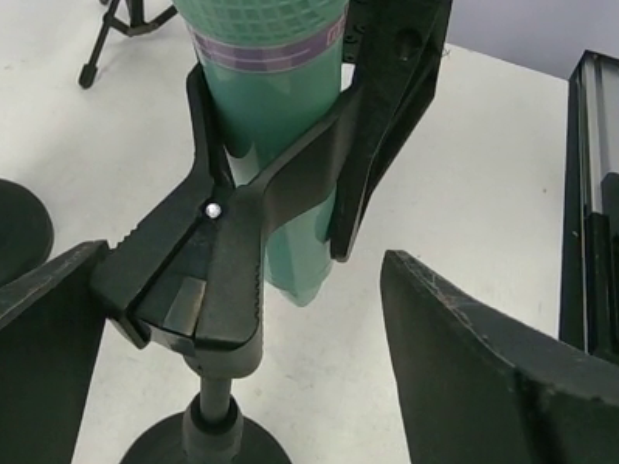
Can you tell if the point at column 284, row 368 is more than 270 millimeters away from the camera? Write 1 for yes and 0 for no.
1
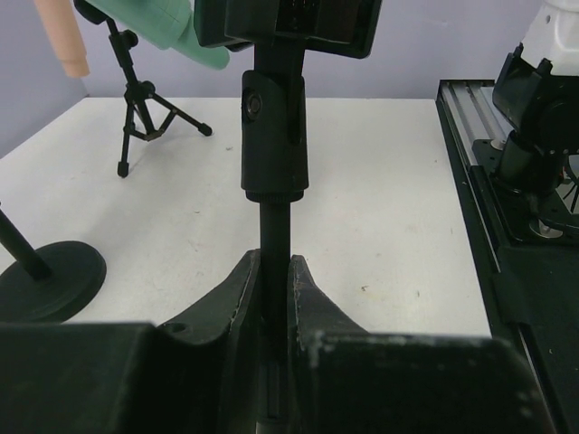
Can you tell if the point at column 102, row 232 is more than 200 millimeters away from the camera? Write 1 for yes and 0 for no.
1
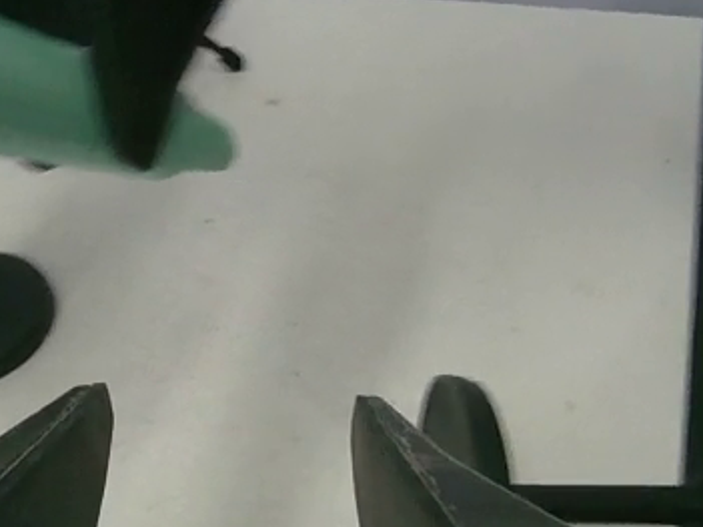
Can you tell if the point at column 349, row 195 is more than 1100 millimeters away from the camera? Write 1 for yes and 0 for no.
0
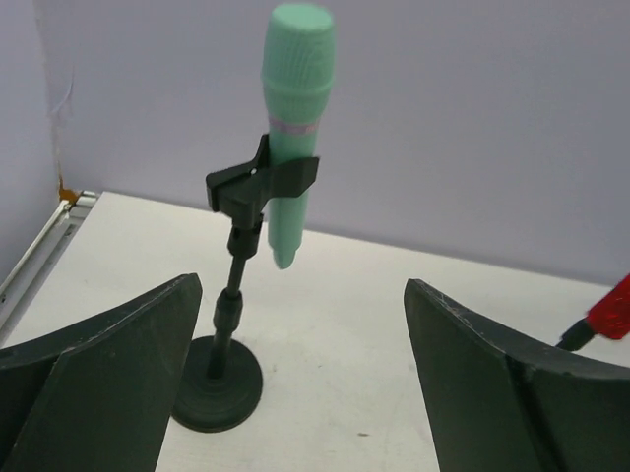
Can you tell if the point at column 251, row 193 is more than 590 millimeters away from the camera? Write 1 for yes and 0 for no.
0
